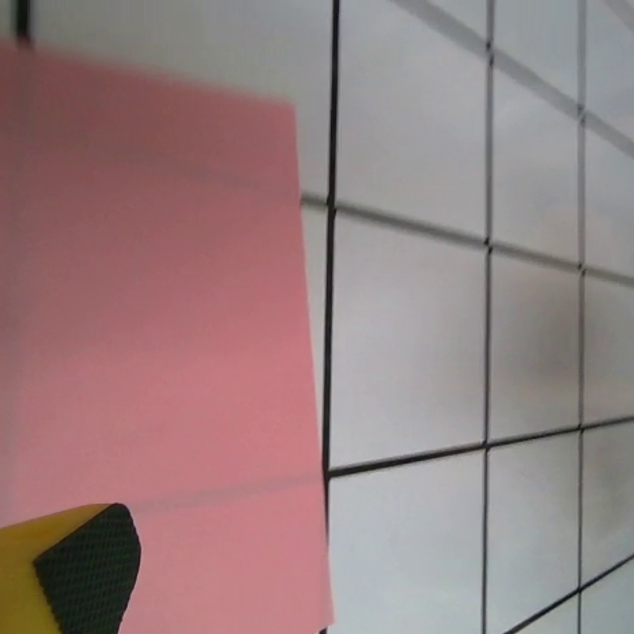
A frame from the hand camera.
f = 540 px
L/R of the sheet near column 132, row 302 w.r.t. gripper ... left
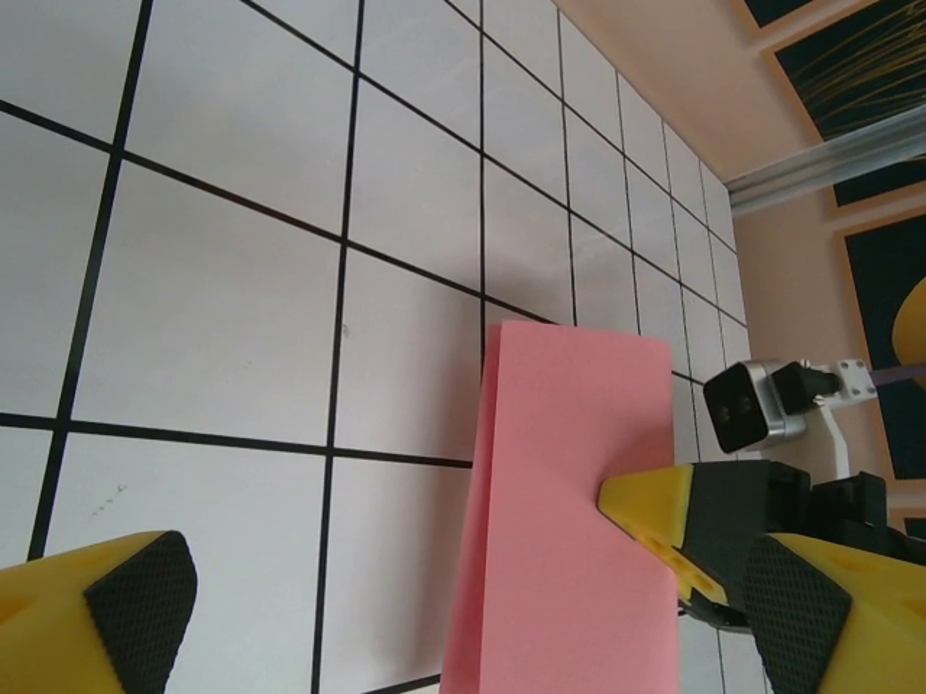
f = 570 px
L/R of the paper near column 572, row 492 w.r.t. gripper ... right
